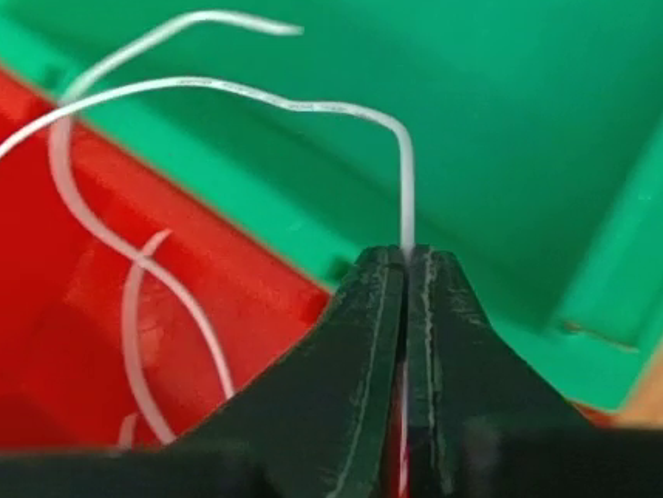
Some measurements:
The distance between the lens and the spot at 359,387 is 9.5 centimetres.
From the lens, the red bin seen at 8,308 is about 31.2 centimetres away.
Seen from the camera, the spot at 422,122 lies at a depth of 27.8 centimetres.
The camera depth at the spot at 266,359 is 30.0 centimetres.
The spot at 59,56 lies at roughly 23.9 centimetres from the camera.
